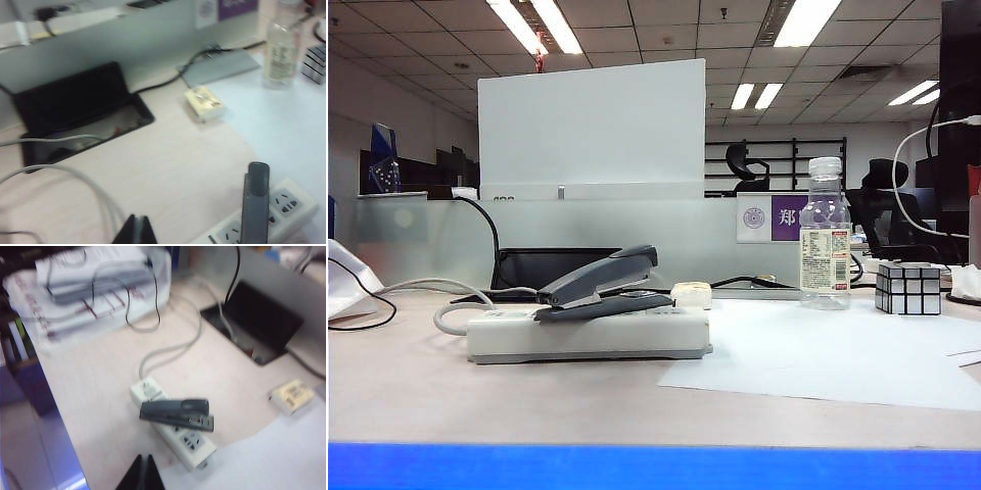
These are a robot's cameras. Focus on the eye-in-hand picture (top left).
<question>Distance between end-effector fingertips and the power strip at pixel (290, 201) in centimetres? Answer in a sentence.</question>
<answer>That's about 35.2 centimetres.</answer>
